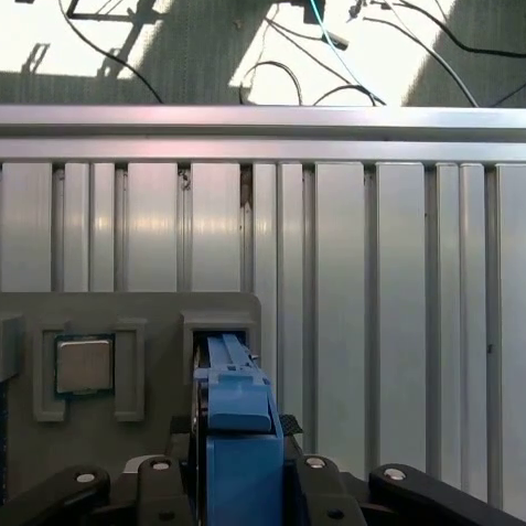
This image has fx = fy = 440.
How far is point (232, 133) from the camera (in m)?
0.28
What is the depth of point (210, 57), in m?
1.13
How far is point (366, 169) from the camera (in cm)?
28.7
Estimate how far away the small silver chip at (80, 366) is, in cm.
25.6
